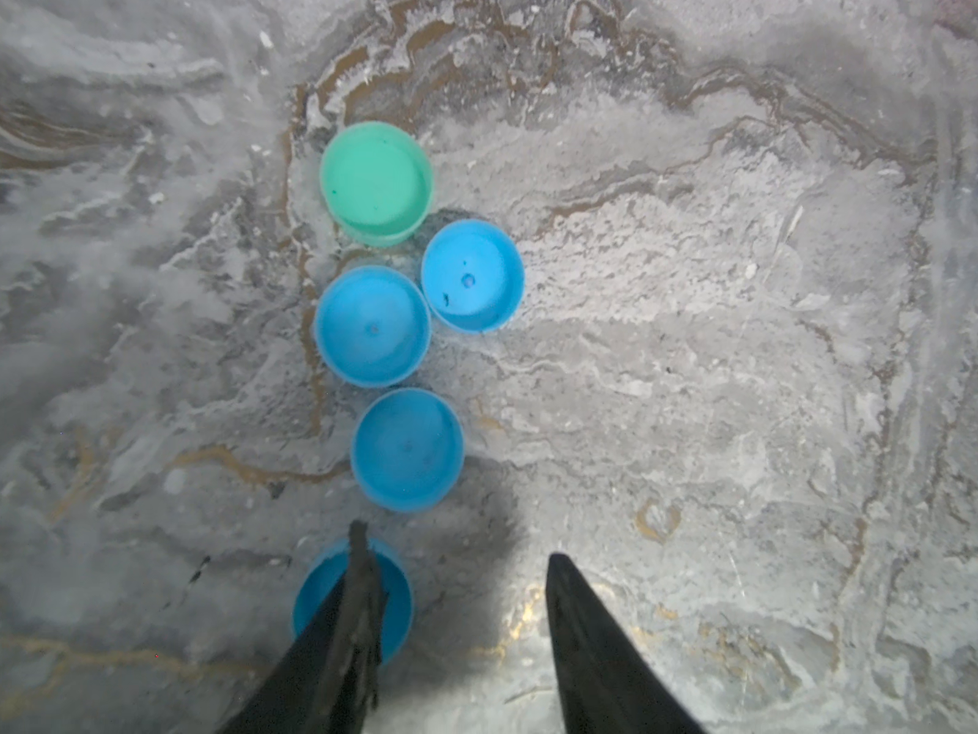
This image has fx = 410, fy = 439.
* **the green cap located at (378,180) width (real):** 0.026 metres.
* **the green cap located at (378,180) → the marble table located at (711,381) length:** 0.110 metres.
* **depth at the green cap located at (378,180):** 0.098 metres.
